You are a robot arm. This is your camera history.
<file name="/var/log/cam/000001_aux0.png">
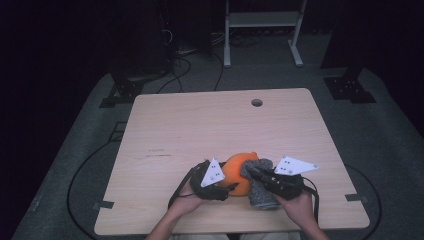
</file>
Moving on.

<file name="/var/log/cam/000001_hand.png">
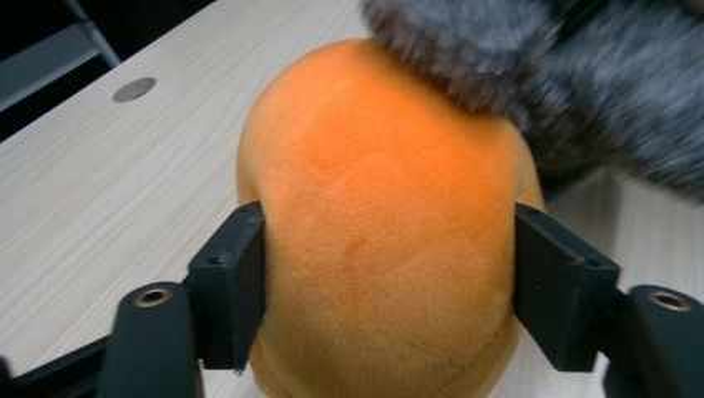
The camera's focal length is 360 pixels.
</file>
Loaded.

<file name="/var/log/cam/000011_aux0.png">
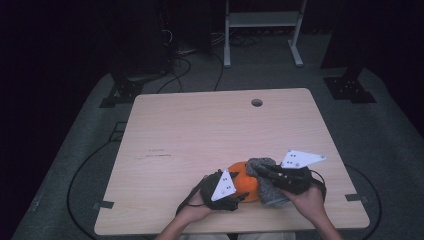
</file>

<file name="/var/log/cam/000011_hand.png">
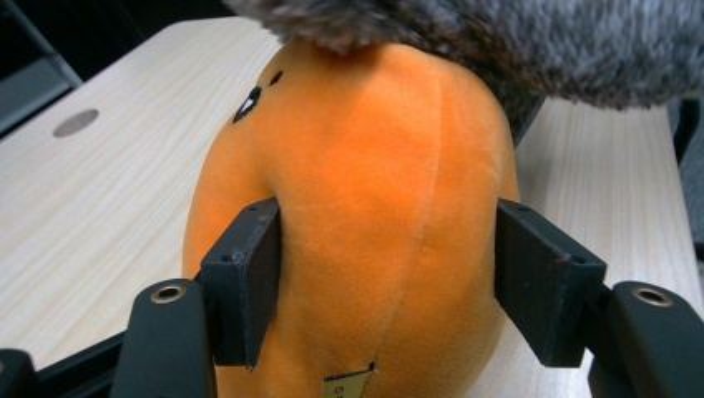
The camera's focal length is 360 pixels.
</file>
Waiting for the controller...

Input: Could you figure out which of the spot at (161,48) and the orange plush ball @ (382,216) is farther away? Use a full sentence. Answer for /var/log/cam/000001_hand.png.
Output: Between the orange plush ball @ (382,216) and the spot at (161,48), the one that lies farther from the camera is the spot at (161,48).
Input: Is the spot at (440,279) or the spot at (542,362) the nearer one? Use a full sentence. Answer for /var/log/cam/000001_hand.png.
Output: In the depth comparison of the spot at (440,279) and the spot at (542,362), the closer one is the spot at (440,279).
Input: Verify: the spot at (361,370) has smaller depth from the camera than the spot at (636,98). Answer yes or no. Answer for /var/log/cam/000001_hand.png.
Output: yes
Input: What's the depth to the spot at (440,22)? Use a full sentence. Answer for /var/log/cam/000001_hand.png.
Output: Along the camera's viewing axis, the spot at (440,22) is 9.9 centimetres out.
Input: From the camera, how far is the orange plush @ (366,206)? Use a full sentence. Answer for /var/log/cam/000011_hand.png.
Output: The estimated depth of the orange plush @ (366,206) from the camera is 8.6 centimetres.
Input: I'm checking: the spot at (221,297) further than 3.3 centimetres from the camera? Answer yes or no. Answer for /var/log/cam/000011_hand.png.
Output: yes
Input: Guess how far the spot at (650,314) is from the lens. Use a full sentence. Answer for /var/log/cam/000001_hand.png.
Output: The spot at (650,314) has a depth from the camera of 5.9 centimetres.
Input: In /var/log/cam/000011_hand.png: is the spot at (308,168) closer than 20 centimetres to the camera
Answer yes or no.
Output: yes
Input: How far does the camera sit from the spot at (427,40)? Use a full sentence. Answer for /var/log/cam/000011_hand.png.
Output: Seen from the camera, the spot at (427,40) lies at a depth of 9.8 centimetres.
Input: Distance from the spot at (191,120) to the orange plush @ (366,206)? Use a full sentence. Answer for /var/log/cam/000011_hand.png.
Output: The Euclidean distance from the orange plush @ (366,206) to the spot at (191,120) measures 30.0 centimetres.
